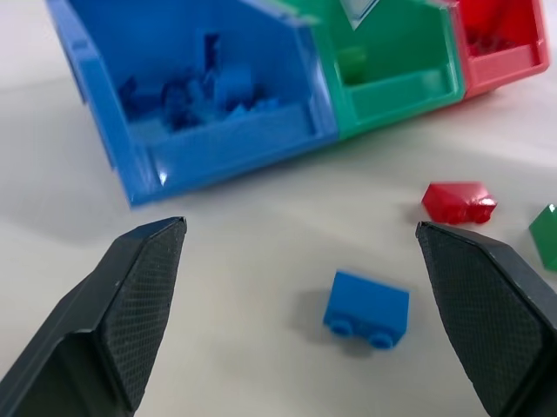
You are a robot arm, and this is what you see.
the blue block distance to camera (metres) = 0.14
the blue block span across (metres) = 0.03
